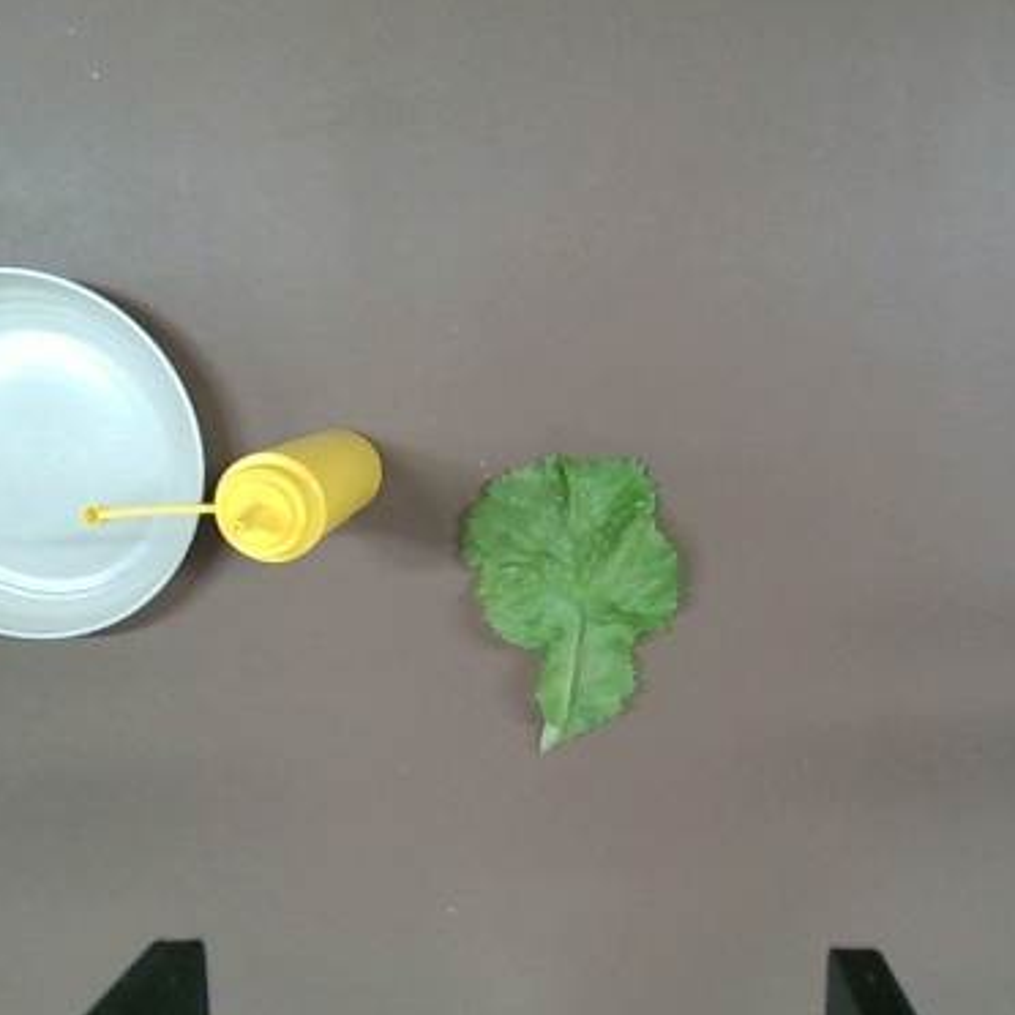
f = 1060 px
Q: How wide does the hand have to open to take the leaf? Give it in millimeters. Leave out the unit.
A: 109
Q: Looking at this photo, what's the depth of the cream-white plate at column 4, row 394? Give it in millimeters. Leave out the unit.
A: 572
Q: Depth estimate for the leaf, please. Give it in millimeters. Leave out the unit.
A: 581
Q: Not the pixel distance, the real one: how far is the leaf at column 568, row 555 from the cream-white plate at column 4, row 394? Give it in millimeters. Leave out the unit.
A: 321
